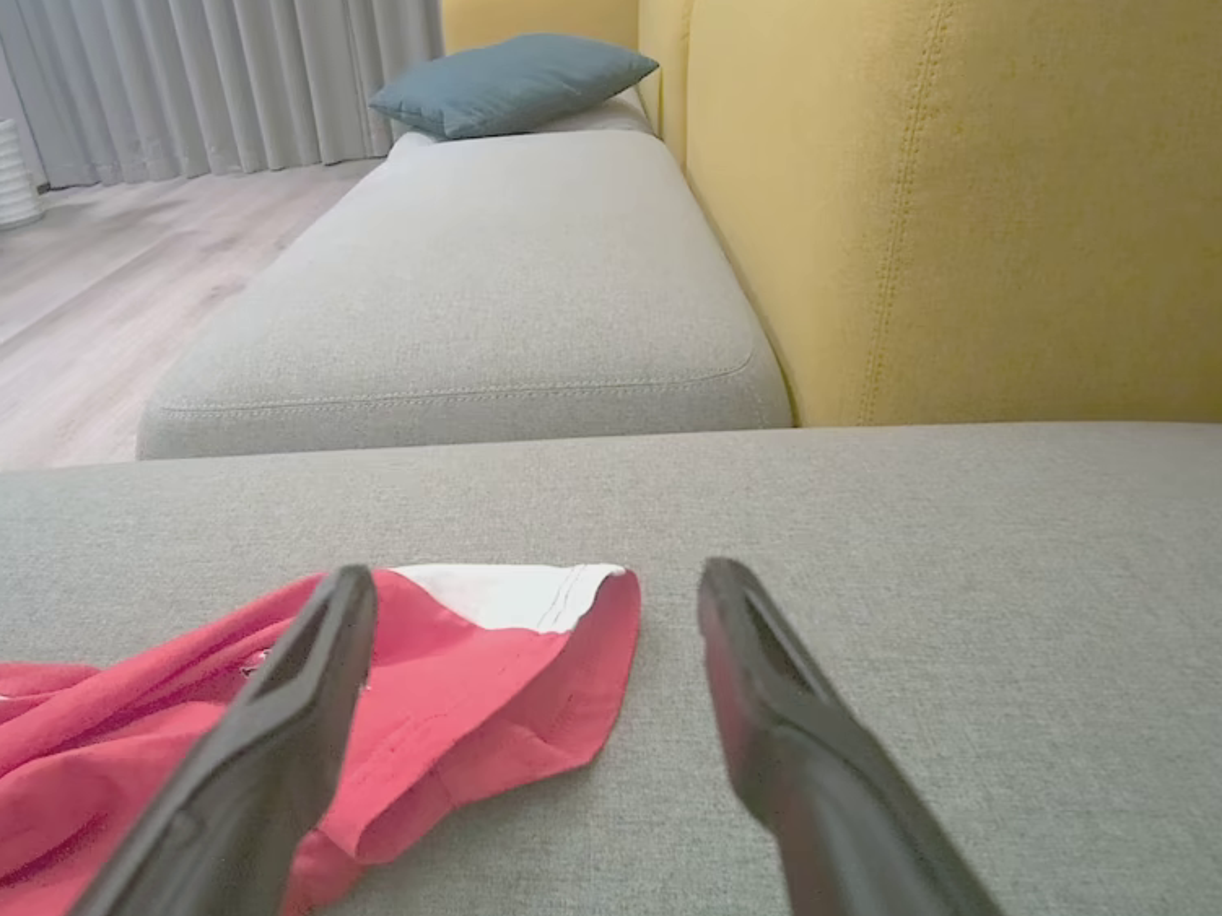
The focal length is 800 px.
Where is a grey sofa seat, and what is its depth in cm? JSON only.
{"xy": [505, 301], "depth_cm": 71.0}
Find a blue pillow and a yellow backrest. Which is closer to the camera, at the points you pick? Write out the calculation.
Blue pillow: at (484, 90), depth ≈ 155.2 cm
Yellow backrest: at (1048, 70), depth ≈ 43.5 cm
Compare the depths: 43.5 < 155.2
Closer to the camera: yellow backrest
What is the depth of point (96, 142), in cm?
358.5
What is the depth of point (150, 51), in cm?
336.5
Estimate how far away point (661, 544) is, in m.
0.36
